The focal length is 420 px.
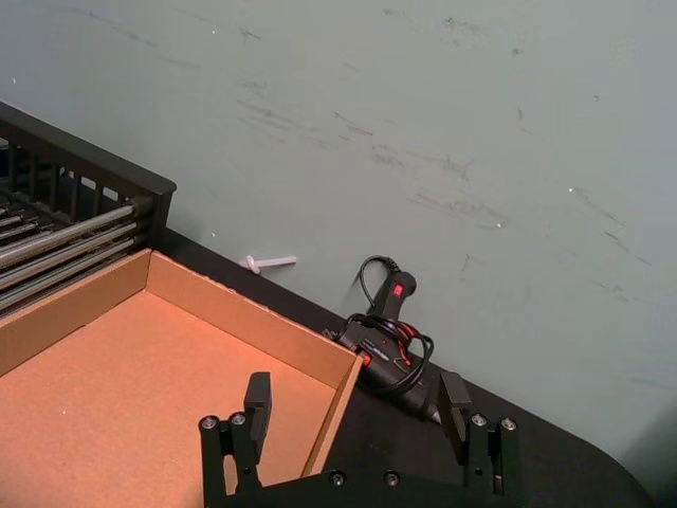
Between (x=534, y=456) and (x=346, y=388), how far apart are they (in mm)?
193

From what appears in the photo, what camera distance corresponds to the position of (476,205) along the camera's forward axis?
1.196 feet

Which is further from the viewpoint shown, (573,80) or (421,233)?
(421,233)

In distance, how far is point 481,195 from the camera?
36.1 cm

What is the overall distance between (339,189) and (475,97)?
143 millimetres

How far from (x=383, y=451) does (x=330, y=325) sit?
0.140 m

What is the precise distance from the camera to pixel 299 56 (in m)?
0.367

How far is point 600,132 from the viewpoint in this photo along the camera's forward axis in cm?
31.8

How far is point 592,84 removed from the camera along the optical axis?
1.014ft

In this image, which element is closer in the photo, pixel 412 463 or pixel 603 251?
pixel 412 463

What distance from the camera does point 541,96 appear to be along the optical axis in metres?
0.322

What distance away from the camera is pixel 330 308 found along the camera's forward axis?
1.470ft

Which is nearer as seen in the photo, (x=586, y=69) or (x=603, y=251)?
(x=586, y=69)

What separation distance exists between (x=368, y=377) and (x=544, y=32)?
0.296 m

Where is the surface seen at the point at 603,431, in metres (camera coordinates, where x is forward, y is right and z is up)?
(0.399, 0.254, -0.165)

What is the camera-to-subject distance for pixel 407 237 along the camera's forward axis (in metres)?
0.393

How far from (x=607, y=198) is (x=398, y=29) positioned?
218 millimetres

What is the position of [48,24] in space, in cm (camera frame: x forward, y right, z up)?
(43.9, -31.1, 25.0)

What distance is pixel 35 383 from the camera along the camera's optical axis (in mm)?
252

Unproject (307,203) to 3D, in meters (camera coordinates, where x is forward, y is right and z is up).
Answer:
(0.414, -0.033, 0.056)

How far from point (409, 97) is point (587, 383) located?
1.016 ft
